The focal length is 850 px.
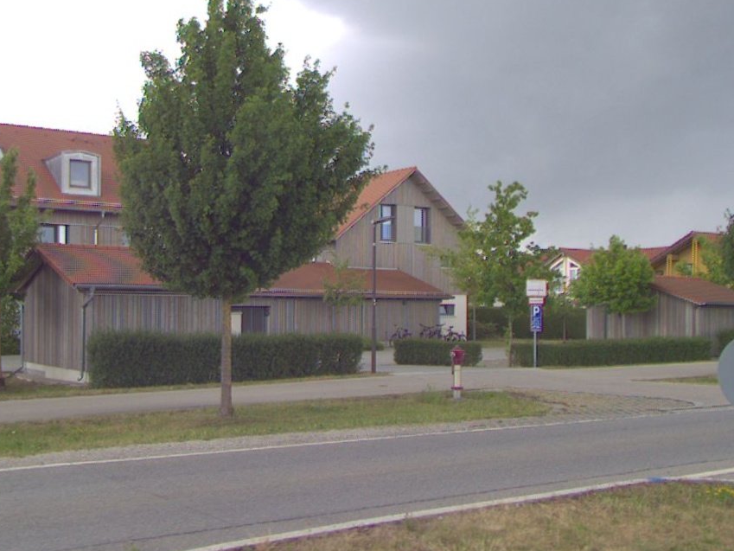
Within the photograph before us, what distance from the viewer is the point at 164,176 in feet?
42.5

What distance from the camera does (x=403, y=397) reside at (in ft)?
56.4

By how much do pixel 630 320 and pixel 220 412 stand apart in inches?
1149

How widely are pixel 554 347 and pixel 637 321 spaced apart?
1106 centimetres

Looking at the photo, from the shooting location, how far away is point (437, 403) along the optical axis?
1540 cm

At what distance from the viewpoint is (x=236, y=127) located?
42.1 ft

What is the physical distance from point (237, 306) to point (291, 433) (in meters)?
31.3

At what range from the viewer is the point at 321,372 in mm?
20980

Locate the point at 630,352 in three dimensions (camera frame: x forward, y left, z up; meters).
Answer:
(32.51, -9.06, -2.64)

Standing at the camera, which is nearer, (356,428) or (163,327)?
(356,428)

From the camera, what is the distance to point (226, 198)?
12999 millimetres

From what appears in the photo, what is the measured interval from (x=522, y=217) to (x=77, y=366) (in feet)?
51.1

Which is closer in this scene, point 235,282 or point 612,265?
point 235,282

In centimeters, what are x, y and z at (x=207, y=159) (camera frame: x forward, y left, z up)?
(1305, 247, 174)

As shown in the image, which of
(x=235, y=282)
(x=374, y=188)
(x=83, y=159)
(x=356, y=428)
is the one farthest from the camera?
(x=374, y=188)

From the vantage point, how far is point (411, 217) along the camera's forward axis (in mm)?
53257

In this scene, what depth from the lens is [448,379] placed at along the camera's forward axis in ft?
63.1

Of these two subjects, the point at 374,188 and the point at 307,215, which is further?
the point at 374,188

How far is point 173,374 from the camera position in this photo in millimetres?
19699

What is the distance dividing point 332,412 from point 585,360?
15.6 metres

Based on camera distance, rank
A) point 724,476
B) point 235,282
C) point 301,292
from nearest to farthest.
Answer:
point 724,476, point 235,282, point 301,292

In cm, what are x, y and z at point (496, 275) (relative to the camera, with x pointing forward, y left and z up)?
(3060, -428, 0)

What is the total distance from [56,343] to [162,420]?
11210 millimetres
